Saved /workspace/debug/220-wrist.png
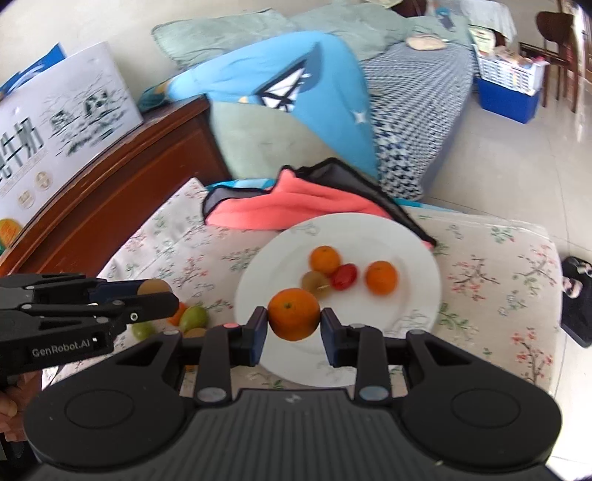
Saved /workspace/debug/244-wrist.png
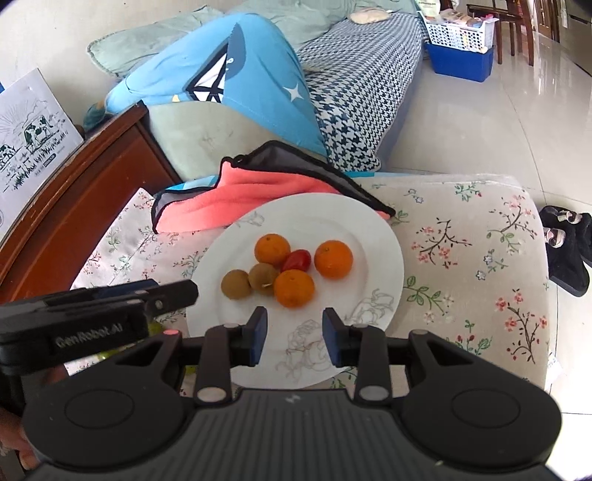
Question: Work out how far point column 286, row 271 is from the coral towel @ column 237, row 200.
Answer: About 148 mm.

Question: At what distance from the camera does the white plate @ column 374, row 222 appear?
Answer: About 242 mm.

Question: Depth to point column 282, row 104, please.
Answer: About 305 mm.

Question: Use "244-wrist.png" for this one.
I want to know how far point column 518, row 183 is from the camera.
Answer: About 230 mm.

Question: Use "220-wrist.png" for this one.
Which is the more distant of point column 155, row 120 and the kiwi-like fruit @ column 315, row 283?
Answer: Point column 155, row 120.

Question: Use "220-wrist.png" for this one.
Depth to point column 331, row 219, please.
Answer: About 329 mm.

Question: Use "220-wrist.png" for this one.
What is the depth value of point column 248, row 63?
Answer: About 337 mm.

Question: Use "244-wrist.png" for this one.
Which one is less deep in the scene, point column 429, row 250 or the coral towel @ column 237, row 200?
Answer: Point column 429, row 250.

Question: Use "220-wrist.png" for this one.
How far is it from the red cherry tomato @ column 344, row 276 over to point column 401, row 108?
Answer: About 428 mm.

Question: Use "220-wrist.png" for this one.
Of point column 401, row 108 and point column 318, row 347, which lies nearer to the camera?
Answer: Point column 318, row 347.

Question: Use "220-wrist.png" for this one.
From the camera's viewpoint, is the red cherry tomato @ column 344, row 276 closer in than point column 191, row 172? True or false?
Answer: True.

